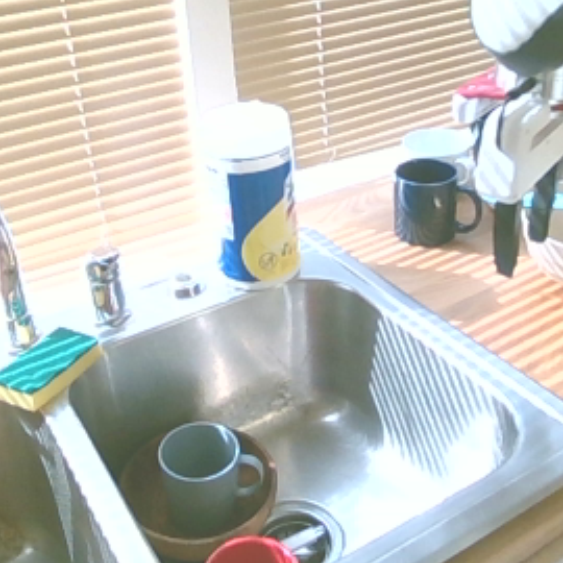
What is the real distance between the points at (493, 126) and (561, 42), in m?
0.132
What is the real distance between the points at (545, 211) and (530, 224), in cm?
2.2
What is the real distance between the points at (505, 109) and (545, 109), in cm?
5.9
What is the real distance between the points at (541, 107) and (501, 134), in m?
0.055
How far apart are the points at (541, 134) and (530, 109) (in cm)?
4.5
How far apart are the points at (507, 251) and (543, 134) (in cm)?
11.4
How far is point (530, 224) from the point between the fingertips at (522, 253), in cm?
4.3
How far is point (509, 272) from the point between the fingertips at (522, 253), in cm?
4.8
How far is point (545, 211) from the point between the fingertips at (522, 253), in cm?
5.1
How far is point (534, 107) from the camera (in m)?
0.701
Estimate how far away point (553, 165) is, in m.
0.813
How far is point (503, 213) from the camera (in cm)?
75.0
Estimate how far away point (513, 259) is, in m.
0.769
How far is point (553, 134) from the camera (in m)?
0.755
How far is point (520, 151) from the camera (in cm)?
68.4
